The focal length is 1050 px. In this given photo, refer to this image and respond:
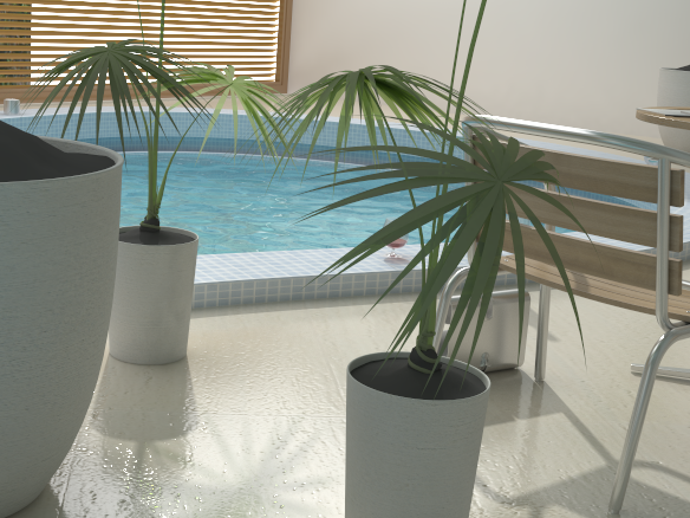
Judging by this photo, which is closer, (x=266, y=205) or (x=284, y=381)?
(x=284, y=381)

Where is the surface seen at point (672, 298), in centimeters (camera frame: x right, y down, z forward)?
(71, 8, 237)

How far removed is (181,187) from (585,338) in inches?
160

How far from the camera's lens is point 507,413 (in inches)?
103

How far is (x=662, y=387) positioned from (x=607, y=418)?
0.33m

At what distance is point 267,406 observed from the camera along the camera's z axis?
252cm

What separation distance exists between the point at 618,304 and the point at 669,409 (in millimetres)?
546

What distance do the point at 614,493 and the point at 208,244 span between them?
3.43 meters

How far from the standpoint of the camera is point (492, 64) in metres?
10.3

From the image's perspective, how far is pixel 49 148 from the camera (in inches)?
75.4

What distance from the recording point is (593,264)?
224 cm

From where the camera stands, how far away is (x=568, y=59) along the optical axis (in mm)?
9867

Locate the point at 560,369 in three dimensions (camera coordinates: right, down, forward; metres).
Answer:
(0.59, 0.30, 2.97)

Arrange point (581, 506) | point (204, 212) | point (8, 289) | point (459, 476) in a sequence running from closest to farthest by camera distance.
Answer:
point (8, 289) < point (459, 476) < point (581, 506) < point (204, 212)

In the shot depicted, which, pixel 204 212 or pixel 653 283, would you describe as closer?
pixel 653 283

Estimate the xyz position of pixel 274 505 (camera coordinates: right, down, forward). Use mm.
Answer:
(-136, 471, 2028)

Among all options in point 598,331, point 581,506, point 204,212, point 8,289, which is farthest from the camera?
point 204,212

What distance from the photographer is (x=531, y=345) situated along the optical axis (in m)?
3.17

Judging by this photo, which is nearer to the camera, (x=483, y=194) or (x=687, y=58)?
(x=483, y=194)

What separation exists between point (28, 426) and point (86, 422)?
0.59 meters

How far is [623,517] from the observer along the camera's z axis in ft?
6.96

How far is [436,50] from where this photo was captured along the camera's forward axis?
35.0ft

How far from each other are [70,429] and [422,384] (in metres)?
0.64
